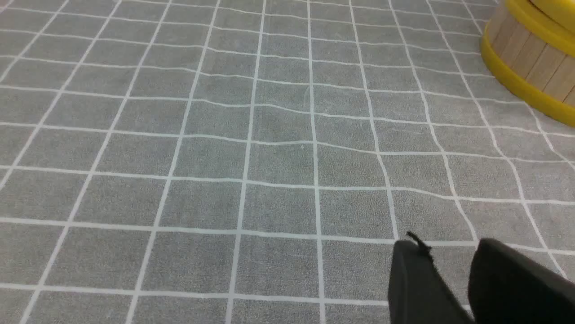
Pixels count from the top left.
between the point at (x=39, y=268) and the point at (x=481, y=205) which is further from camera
The point at (x=481, y=205)
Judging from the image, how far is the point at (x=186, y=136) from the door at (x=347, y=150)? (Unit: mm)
There isn't a door in this view.
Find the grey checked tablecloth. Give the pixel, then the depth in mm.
(x=224, y=157), 279 mm
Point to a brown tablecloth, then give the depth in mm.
No brown tablecloth in view, so I can't say.
